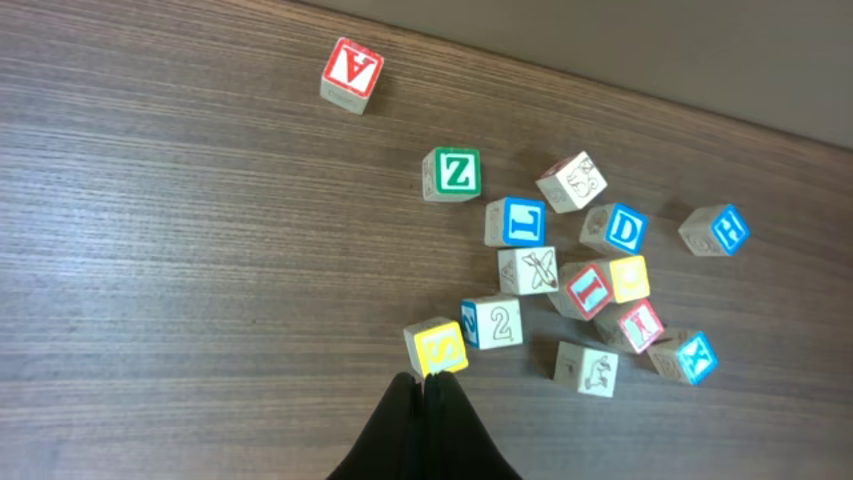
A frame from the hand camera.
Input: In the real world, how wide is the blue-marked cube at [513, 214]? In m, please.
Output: Roughly 0.040m.
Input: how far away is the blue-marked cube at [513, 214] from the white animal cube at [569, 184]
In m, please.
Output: They're about 0.047m apart.
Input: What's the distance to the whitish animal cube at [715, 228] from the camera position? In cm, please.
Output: 32.5cm or so.
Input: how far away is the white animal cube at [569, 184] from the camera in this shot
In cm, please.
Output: Looks like 29.5cm.
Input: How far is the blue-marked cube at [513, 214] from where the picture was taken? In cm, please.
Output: The blue-marked cube at [513, 214] sits about 28.3cm away.
